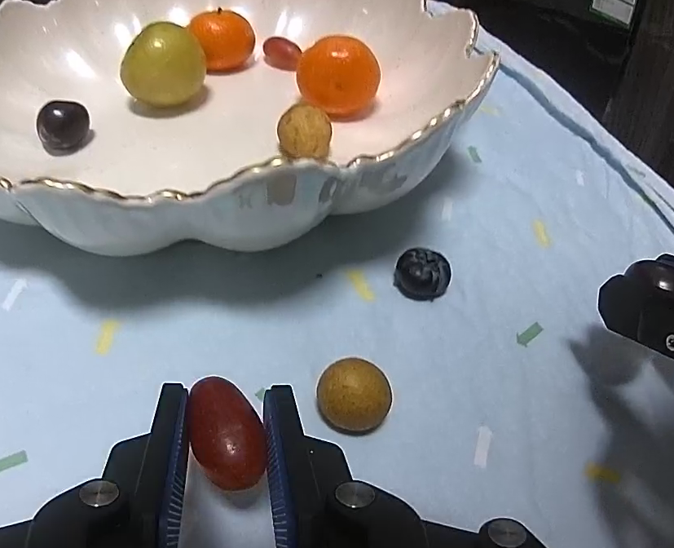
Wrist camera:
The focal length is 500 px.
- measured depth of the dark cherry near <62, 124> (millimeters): 215
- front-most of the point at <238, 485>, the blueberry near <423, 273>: point at <238, 485>
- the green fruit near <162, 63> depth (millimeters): 231
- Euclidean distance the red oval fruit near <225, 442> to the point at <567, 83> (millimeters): 508
